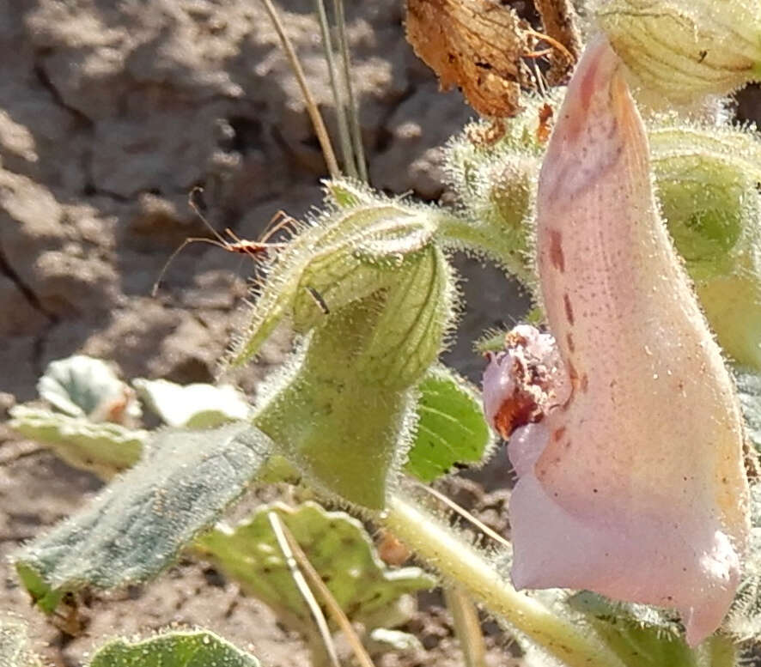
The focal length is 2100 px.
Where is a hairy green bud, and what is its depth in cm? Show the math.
Pixel: (353, 340)
Endpoints: (330, 492), (376, 196)
Size in the image = √((376 - 330)² + (492 - 196)²) = 300 px
Actual size ≈ 2.2 cm
Depth = focal length × actual size / size in the image = 2100 × 2.2 / 300 = 15.4 cm
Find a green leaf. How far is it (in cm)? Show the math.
Pixel: (145, 513)
Endpoints: (30, 591), (262, 434)
Size in the image = √((262 - 30)² + (591 - 434)²) = 280 px
Actual size ≈ 2.1 cm
Depth = focal length × actual size / size in the image = 2100 × 2.1 / 280 = 15.8 cm
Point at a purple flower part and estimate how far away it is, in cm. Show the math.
Pixel: (624, 386)
Endpoints: (590, 47), (693, 644)
Size in the image = √((693 - 590)² + (644 - 47)²) = 606 px
Actual size ≈ 3.6 cm
Depth = focal length × actual size / size in the image = 2100 × 3.6 / 606 = 12.5 cm
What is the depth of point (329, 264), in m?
0.15
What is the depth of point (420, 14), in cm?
15.5
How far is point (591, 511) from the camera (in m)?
0.12
